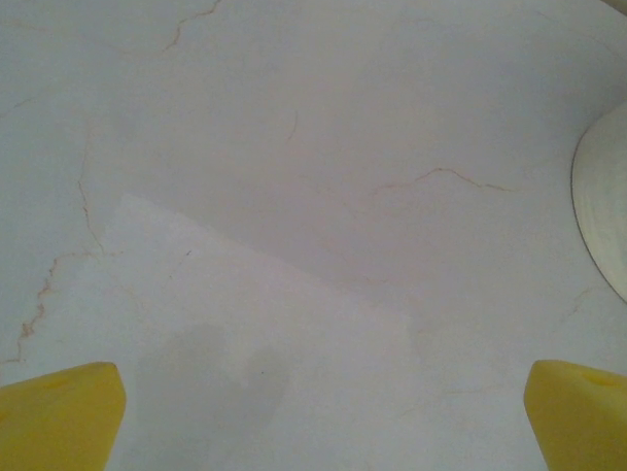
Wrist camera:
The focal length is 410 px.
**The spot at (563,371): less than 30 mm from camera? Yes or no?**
No

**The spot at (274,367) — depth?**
250 mm

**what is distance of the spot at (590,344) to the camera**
316 mm

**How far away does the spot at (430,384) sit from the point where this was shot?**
273 mm

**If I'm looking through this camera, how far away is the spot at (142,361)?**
231 mm

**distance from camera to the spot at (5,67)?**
251 mm

